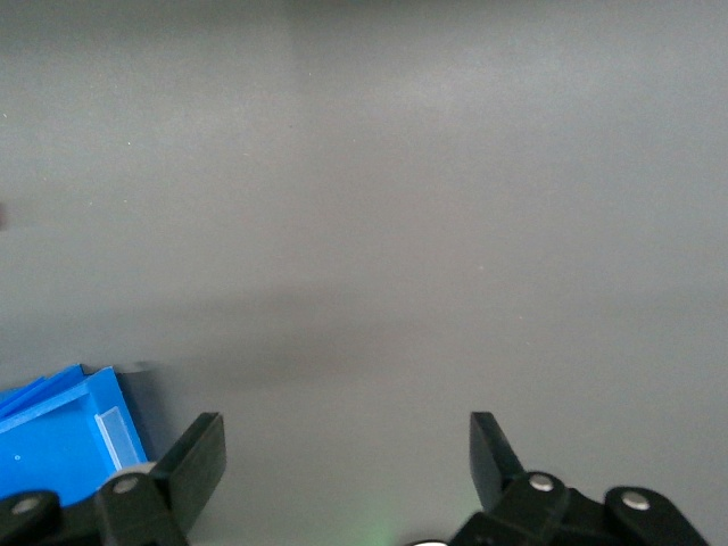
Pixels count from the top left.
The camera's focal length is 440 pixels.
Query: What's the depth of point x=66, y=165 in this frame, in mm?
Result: 533
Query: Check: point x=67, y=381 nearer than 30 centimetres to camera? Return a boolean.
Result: False
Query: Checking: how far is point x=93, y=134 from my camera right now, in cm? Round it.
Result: 52
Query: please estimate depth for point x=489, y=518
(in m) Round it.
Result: 0.09
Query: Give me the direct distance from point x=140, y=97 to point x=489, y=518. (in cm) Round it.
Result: 57
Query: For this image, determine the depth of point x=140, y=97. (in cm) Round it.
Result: 51
